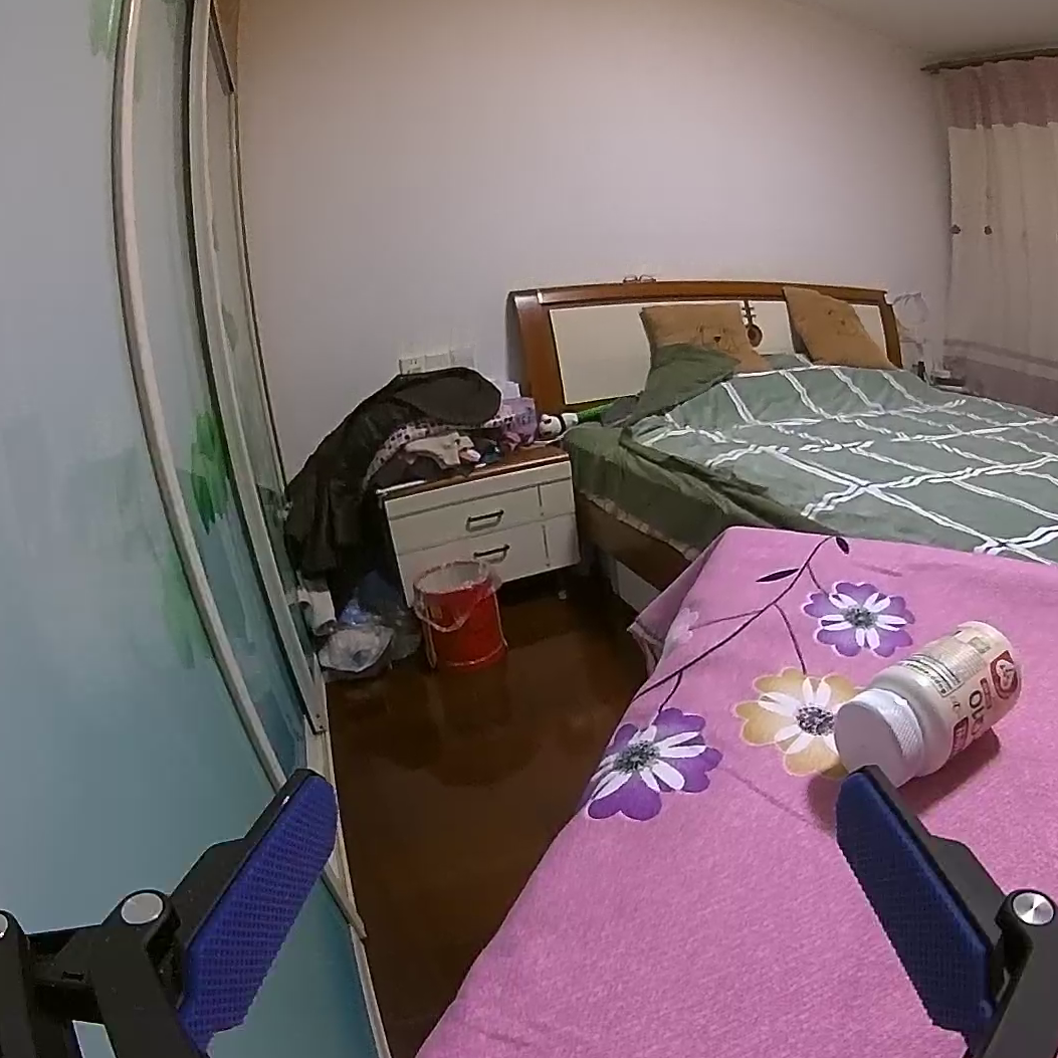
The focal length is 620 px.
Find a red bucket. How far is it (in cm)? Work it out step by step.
Pixel: (458, 605)
Edges: (451, 564), (466, 668)
Size in pixels = √((466 − 451)² + (668 − 564)²) = 105 px
Actual size ≈ 31.1 cm
Depth = focal length × actual size ÷ size in pixels = 620 × 31.1 ÷ 105 = 183.6 cm
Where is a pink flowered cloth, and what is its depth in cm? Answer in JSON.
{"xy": [686, 1050], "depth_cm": 13.9}
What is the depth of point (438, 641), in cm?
171.5
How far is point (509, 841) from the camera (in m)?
1.191
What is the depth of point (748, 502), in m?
1.225
